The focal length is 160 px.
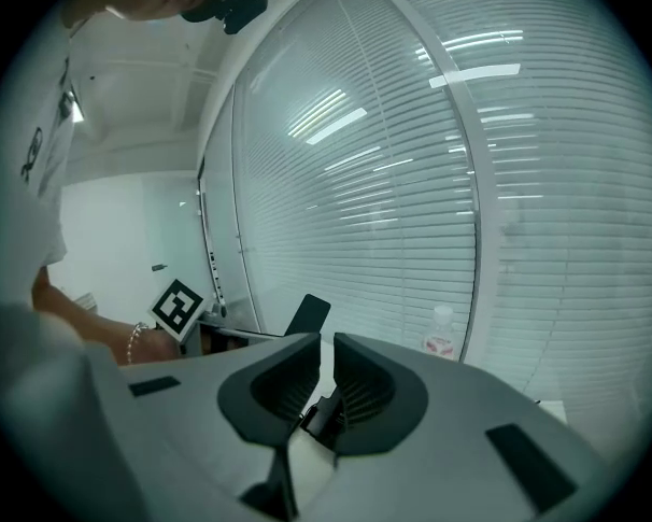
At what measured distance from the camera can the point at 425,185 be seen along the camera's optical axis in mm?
270

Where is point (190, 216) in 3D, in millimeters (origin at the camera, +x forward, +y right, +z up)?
(2148, -2171, 696)

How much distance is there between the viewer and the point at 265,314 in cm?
92.3

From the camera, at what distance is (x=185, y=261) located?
2.134 m

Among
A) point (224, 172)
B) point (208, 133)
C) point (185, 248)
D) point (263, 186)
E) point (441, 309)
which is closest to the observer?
point (441, 309)

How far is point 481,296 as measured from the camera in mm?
230

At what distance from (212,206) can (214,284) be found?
1.684m

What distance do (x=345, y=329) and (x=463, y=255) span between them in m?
0.398

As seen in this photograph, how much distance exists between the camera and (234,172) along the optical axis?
83.8 centimetres

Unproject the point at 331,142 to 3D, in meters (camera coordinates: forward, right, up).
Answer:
(0.388, 0.014, 0.326)

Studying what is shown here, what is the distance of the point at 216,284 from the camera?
8.162ft

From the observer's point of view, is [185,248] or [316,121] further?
[185,248]

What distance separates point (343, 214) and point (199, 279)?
9.455 feet

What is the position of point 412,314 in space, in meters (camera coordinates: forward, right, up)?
(0.344, 0.203, -0.128)

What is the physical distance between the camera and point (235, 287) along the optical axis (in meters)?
1.214

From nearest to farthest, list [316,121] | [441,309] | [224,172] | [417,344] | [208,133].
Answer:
[441,309]
[417,344]
[316,121]
[224,172]
[208,133]

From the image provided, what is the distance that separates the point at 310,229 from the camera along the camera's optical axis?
1.683 ft

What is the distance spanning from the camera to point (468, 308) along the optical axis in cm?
25.5

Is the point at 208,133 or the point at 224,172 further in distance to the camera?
the point at 208,133

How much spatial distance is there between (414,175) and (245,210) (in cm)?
81.2

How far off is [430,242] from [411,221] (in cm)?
5.9

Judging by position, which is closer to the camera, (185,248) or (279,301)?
(279,301)

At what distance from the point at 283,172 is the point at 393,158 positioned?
40.4 centimetres
